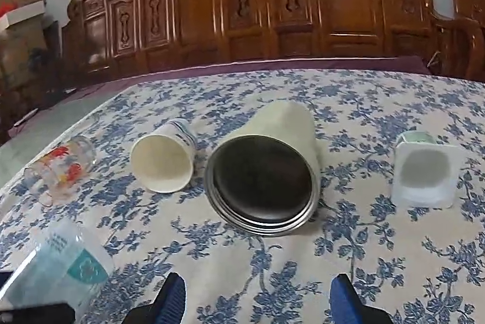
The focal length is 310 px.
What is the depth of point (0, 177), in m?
0.501
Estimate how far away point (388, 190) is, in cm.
28.6
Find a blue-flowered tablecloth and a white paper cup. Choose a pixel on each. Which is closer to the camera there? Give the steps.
Blue-flowered tablecloth: pixel (482, 268), depth ≈ 19.6 cm
White paper cup: pixel (165, 160), depth ≈ 32.3 cm
Depths: 19.6 < 32.3
Closer: blue-flowered tablecloth
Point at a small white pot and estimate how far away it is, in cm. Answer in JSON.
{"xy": [422, 172], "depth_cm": 24.7}
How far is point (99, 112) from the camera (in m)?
0.643
